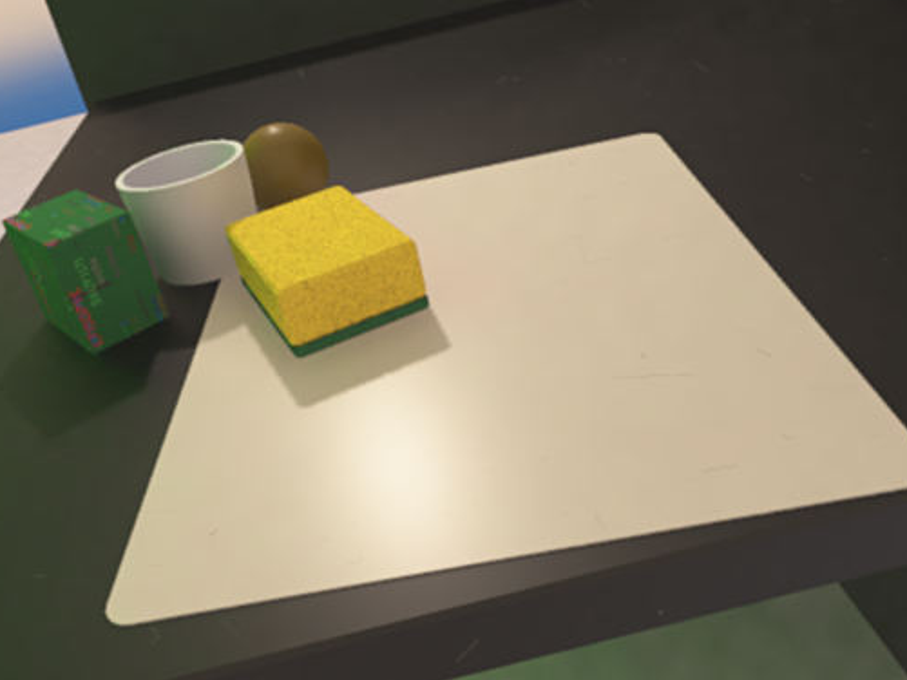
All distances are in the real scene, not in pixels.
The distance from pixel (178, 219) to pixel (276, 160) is 0.079 m.
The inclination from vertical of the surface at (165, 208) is 4°.
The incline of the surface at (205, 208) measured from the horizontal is 85°.
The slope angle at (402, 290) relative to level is 89°.
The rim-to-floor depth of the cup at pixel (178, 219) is 0.052 m.
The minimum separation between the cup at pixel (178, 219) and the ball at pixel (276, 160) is 0.007 m.
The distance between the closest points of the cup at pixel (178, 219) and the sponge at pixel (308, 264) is 0.015 m.
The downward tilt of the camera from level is 30°.
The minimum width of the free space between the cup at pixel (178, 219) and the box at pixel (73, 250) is 0.014 m.
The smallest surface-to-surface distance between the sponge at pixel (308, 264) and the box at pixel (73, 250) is 0.043 m.
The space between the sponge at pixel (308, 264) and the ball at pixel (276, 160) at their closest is 0.051 m.
